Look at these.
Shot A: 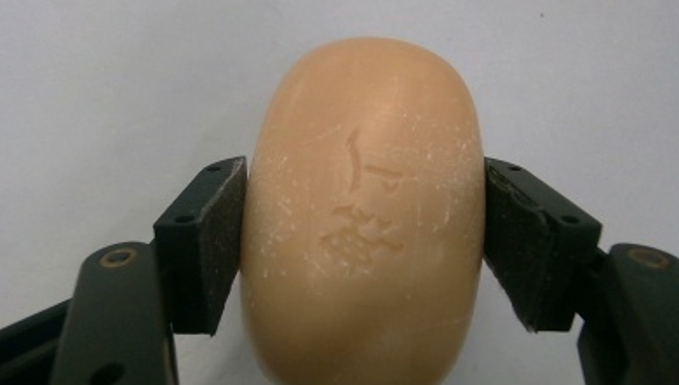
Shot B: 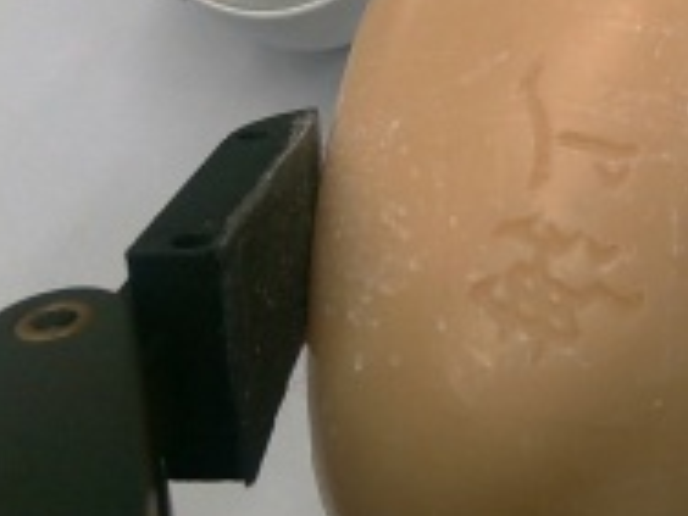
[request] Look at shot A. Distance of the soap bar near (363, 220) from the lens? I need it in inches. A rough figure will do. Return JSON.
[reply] {"result_in": 3}
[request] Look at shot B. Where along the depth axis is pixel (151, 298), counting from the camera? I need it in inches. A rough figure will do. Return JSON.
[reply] {"result_in": 3}
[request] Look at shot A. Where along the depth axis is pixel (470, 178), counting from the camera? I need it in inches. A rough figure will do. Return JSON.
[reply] {"result_in": 4}
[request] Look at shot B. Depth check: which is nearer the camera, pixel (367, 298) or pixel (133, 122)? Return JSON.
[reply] {"result": "pixel (367, 298)"}
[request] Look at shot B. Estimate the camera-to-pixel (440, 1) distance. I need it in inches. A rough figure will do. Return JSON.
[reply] {"result_in": 4}
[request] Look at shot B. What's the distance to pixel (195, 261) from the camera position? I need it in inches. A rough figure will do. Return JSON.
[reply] {"result_in": 3}
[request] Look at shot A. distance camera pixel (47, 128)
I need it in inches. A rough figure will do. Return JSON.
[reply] {"result_in": 6}
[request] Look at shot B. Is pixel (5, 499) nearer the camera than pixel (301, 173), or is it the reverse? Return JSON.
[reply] {"result": "pixel (5, 499)"}
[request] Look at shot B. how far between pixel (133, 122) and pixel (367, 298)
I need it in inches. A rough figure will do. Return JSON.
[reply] {"result_in": 7}
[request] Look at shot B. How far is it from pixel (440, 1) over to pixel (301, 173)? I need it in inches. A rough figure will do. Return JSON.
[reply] {"result_in": 1}
